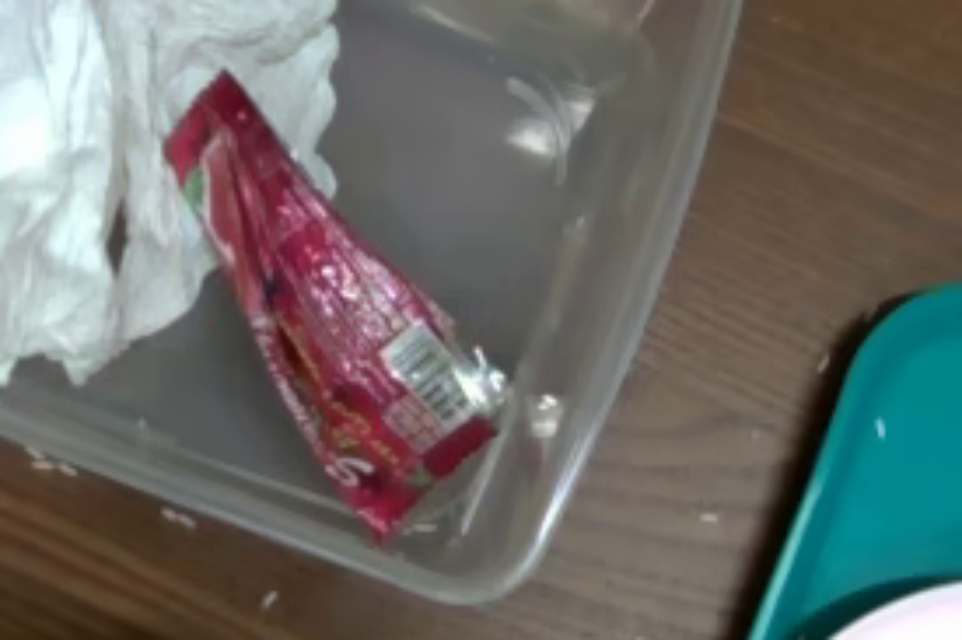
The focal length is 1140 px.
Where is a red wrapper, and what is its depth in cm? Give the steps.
Pixel: (393, 400)
Edges: (165, 148), (451, 470)
Size in pixels = sqrt((451 - 165)^2 + (470 - 148)^2) = 431 px
True size ≈ 12.9 cm
Distance = focal length * true size / size in pixels = 1140 * 12.9 / 431 = 34.1 cm
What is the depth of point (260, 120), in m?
0.33
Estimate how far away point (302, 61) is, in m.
0.36
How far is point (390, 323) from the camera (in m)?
0.34
